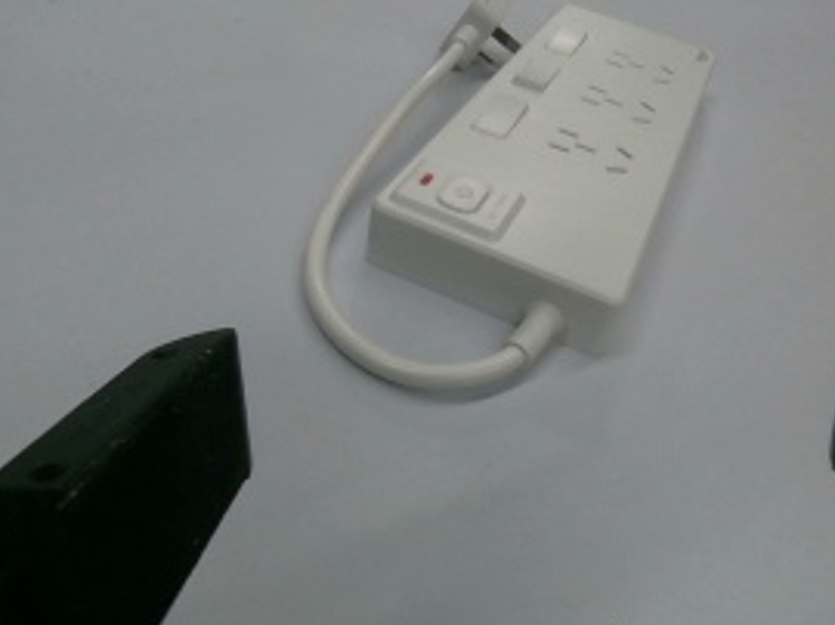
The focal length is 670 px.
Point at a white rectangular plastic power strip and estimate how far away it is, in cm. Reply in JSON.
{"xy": [511, 218], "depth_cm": 21.8}
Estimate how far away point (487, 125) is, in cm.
25.4
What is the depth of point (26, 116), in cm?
25.5
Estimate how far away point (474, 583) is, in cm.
16.0
